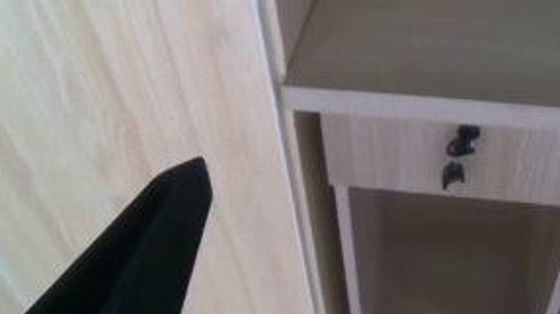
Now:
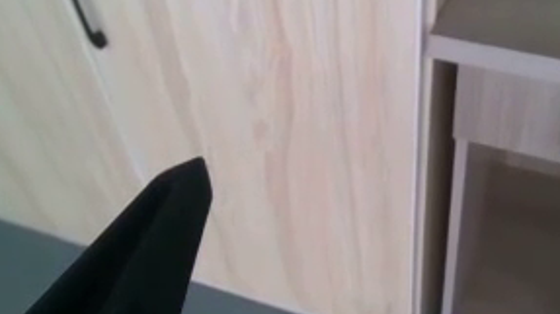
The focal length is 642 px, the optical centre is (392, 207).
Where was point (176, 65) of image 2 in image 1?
[9, 149]
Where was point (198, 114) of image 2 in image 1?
[47, 196]
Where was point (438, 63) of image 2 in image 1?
[298, 114]
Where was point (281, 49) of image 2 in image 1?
[125, 119]
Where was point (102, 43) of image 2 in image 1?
out of view
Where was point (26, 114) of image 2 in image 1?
out of view
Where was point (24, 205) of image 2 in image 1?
out of view
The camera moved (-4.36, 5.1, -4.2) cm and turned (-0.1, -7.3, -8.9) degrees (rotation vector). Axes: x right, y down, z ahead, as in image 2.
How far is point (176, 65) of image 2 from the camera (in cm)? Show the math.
Same point in image 1: (9, 149)
Lens distortion: small
With the camera's turn undone = (9, 149) rotated by (0.1, 7.3, 8.9) degrees = (125, 103)
Shift in x = 125 - 176 = -51 px
Pixels from centre = 125 - 392 = -267 px
Depth = (focal length * move right - pixels from centre * move ahead) / shift = (642 * (-4.36) - (-267) * (-4.2)) / (-51) = (-2799.12 - 1121.4) / (-51) = -3920.52 / (-51) = 76.9 cm
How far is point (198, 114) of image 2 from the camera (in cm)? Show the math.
Same point in image 1: (47, 196)
Lens distortion: small
With the camera's turn undone = (47, 196) rotated by (0.1, 7.3, 8.9) degrees = (151, 151)
Shift in x = 151 - 198 = -47 px
Pixels from centre = 151 - 392 = -241 px
Depth = (focal length * move right - pixels from centre * move ahead) / shift = (642 * (-4.36) - (-241) * (-4.2)) / (-47) = (-2799.12 - 1012.2) / (-47) = -3811.32 / (-47) = 81.1 cm
